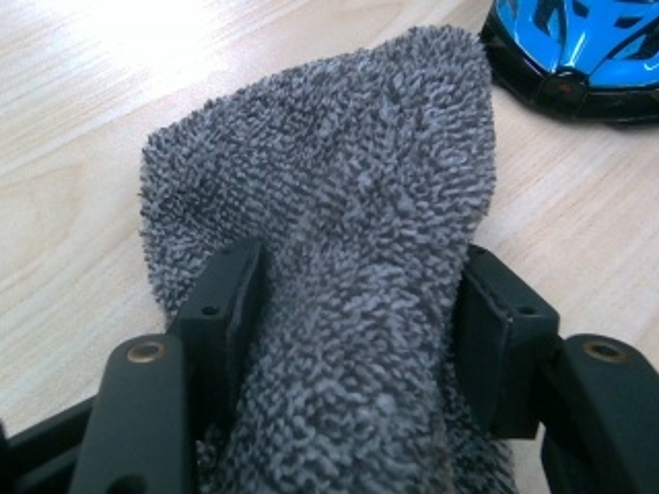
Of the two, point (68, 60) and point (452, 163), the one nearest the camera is point (452, 163).
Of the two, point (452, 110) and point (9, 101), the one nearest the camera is point (452, 110).
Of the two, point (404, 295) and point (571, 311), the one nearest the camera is point (404, 295).
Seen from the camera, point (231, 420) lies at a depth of 67 mm.
